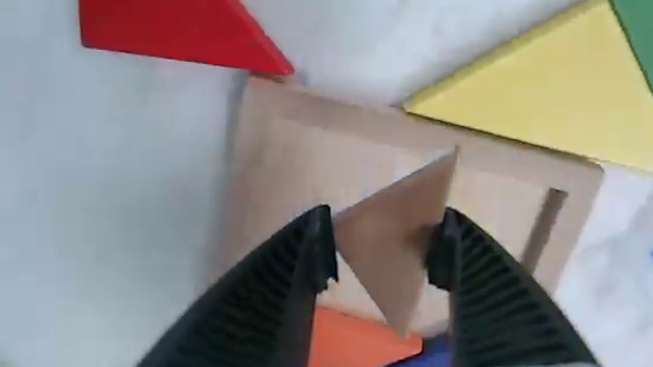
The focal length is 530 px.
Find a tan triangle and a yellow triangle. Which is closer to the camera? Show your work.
Tan triangle: pixel (382, 233), depth ≈ 13.1 cm
Yellow triangle: pixel (564, 89), depth ≈ 16.3 cm
Depths: 13.1 < 16.3
Answer: tan triangle
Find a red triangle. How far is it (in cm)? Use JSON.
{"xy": [153, 0], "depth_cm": 15.8}
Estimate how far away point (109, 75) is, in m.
0.175
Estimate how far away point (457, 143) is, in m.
0.172
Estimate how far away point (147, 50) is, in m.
0.164
